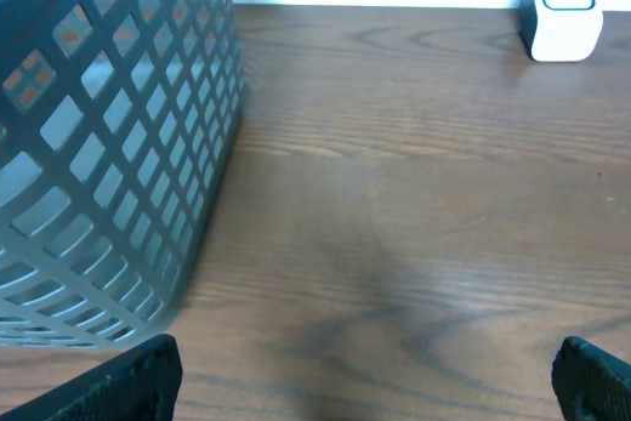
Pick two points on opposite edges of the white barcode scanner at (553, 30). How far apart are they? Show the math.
Physical size: about 10.3 cm
Edge pixels: (521, 30), (600, 30)
Size in the image = 600 - 521 = 79 px
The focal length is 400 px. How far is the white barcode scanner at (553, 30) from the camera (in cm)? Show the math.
Distance from the camera = focal length * physical size / size in the image = 400 * 10.3 / 79 = 52.2 cm
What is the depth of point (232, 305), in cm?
34.7
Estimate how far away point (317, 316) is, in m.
0.343
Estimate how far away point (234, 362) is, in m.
0.320
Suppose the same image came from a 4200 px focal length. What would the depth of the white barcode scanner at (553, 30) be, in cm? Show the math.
Distance from the camera = focal length * physical size / size in the image = 4200 * 10.3 / 79 = 547.6 cm
